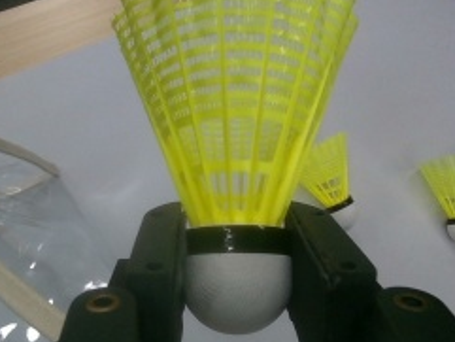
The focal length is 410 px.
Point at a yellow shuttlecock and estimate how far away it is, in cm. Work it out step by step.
Position in the image: (325, 176)
Edges: (305, 185), (348, 179)
Apparent size = sqrt((348 - 305)**2 + (185 - 179)**2) = 43 px
Physical size ~ 3.8 cm
Depth = focal length * physical size / apparent size = 410 * 3.8 / 43 = 36.2 cm
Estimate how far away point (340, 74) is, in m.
0.453
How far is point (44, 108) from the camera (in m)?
0.383
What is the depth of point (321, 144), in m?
0.345
